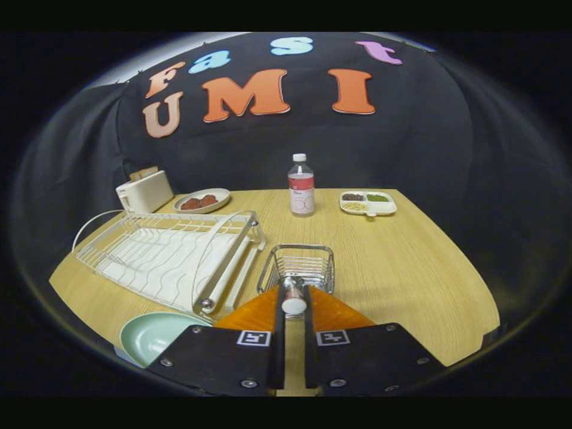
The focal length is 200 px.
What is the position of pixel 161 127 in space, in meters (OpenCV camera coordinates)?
(-0.550, -0.452, 0.656)

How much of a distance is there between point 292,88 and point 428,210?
0.73 meters

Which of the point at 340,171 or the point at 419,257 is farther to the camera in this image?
the point at 340,171

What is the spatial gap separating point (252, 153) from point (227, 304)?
23.07 inches

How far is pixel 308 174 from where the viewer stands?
1.433 ft

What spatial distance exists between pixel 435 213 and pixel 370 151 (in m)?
0.40

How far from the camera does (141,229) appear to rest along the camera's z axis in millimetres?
481

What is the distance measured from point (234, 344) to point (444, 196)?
2.804 feet

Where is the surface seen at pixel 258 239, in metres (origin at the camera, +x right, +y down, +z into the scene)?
(-0.058, 0.059, 0.401)

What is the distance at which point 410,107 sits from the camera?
0.50 m

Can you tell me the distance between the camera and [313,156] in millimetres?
641

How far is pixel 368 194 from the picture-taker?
56.5 centimetres

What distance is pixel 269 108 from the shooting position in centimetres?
58.5

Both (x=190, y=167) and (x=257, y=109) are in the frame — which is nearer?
(x=257, y=109)

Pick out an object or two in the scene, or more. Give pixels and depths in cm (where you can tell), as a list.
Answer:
- desk (408, 280): 27.2 cm
- wire basket (297, 266)

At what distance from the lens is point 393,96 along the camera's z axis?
0.49 metres

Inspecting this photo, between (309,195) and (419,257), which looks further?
(309,195)

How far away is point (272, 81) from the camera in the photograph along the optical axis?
0.53m
